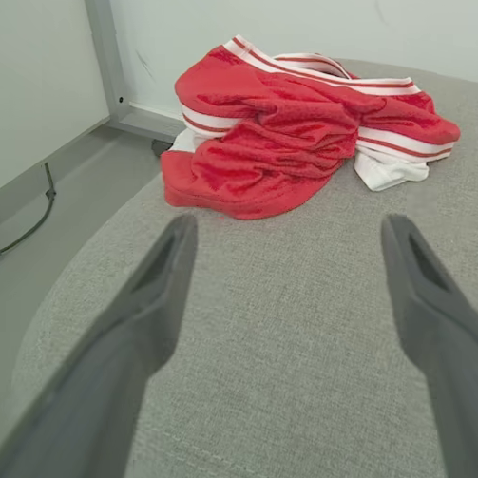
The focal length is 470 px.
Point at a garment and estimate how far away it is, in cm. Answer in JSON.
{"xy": [287, 116], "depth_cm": 33.3}
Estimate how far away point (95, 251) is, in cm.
33.8
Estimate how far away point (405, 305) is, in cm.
8.7
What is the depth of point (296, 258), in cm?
30.7
